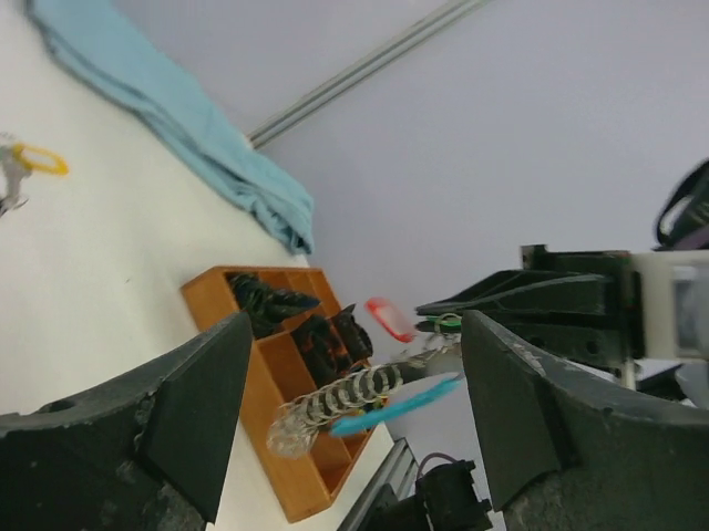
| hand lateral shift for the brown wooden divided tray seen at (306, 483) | 5.0 cm to the left |
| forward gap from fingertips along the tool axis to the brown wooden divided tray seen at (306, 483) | 2.0 cm |
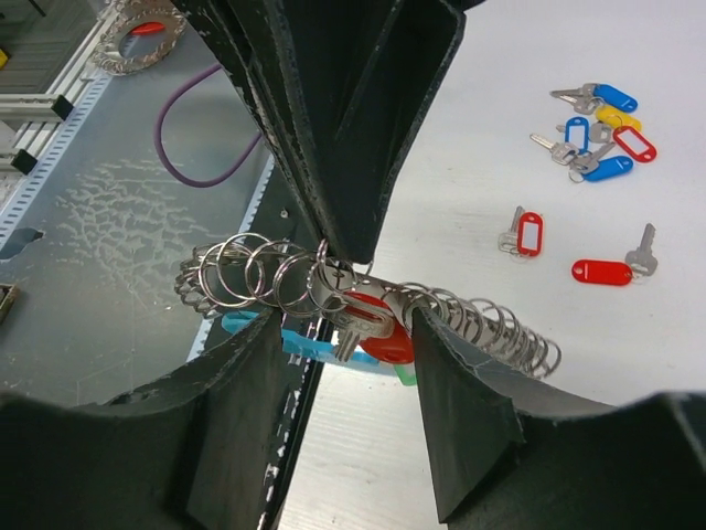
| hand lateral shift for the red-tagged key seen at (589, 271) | 21.4 cm to the right |
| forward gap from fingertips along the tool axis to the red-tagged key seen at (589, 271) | 15.6 cm |
